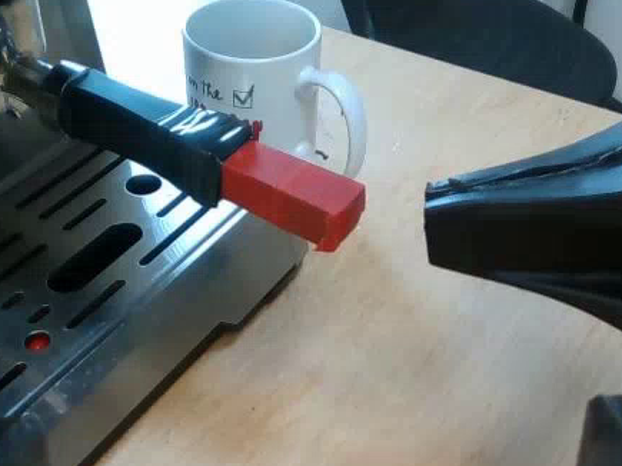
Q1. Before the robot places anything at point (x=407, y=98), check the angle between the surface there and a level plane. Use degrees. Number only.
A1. 0

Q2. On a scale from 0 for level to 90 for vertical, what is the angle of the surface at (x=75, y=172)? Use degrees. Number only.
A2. 1

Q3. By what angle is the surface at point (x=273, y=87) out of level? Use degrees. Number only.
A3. 89

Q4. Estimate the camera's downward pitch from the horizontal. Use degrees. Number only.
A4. 39

